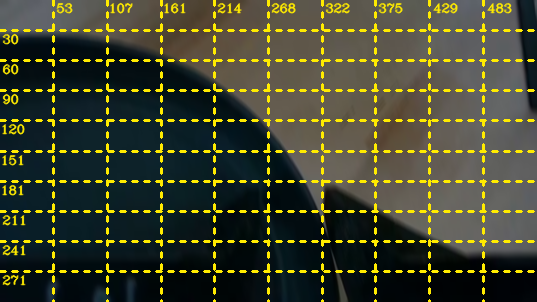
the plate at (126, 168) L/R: Left
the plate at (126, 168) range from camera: 12.2cm
